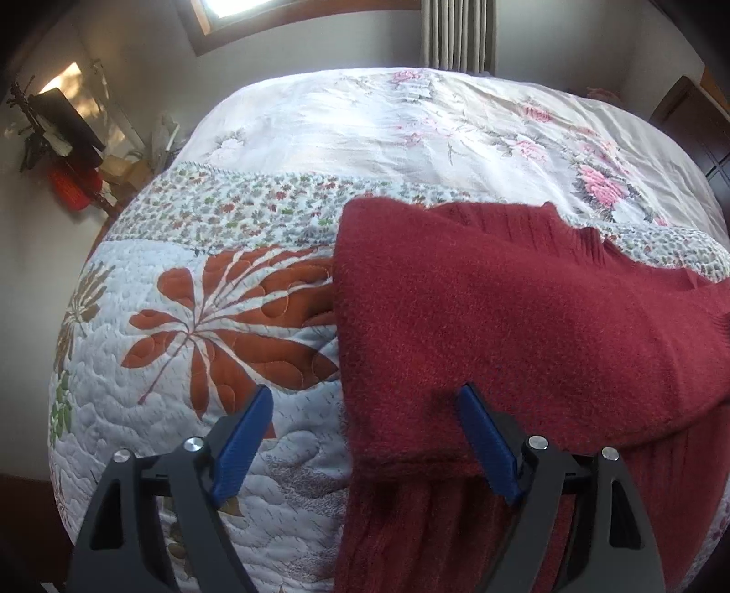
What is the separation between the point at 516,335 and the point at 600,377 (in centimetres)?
5.7

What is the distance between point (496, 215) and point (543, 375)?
0.15m

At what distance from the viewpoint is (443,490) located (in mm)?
109

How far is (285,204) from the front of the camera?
0.28 meters

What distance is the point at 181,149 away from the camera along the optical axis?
1.42m

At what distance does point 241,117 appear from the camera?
699 millimetres

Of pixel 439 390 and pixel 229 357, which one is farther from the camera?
pixel 229 357

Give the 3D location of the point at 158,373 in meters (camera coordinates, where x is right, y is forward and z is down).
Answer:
(-0.130, 0.138, 0.039)

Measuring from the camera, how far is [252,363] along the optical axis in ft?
0.48

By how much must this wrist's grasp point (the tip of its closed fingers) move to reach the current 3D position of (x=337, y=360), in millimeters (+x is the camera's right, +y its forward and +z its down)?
(-14, 15, -9)

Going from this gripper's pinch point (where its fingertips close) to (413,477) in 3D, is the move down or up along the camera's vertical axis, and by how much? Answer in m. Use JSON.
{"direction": "down", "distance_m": 0.039}

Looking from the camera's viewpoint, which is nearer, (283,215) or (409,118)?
(283,215)

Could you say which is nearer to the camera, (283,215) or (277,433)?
(277,433)

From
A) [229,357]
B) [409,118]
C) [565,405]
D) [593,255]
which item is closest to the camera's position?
[565,405]

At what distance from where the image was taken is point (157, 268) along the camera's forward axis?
18.6 cm

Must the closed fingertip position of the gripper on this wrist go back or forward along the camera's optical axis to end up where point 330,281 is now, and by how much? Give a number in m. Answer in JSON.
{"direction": "forward", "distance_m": 0.036}

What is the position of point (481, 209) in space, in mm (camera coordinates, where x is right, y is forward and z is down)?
(100, 216, -88)

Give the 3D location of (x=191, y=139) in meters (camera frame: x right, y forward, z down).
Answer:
(-0.602, 0.697, -0.594)

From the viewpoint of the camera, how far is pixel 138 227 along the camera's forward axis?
0.798 feet

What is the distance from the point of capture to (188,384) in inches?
5.46

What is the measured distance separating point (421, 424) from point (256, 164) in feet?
2.22

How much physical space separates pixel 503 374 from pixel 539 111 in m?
0.84

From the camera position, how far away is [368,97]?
638 mm

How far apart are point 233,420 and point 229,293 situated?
0.10 m

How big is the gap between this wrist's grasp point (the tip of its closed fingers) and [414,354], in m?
0.03

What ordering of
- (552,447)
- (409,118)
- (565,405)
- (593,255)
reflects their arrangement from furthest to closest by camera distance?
1. (409,118)
2. (593,255)
3. (565,405)
4. (552,447)

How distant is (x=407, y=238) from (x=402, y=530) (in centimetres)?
16.1
